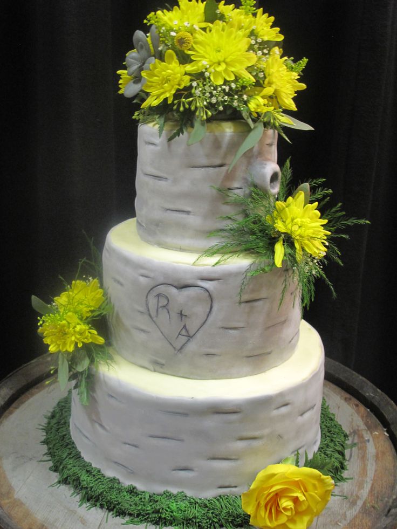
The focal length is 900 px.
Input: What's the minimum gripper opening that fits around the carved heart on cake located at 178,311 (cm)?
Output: I'd put it at 7.0 centimeters.
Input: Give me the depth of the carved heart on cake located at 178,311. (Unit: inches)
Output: Roughly 38.8 inches from the viewpoint.
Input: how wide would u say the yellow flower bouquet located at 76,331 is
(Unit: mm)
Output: 78 millimeters, roughly.
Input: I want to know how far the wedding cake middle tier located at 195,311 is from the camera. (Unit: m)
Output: Approximately 0.981 meters.
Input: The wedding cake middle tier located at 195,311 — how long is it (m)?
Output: I'd guess 0.223 meters.
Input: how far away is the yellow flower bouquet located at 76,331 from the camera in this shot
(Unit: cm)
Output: 102.7 centimeters.
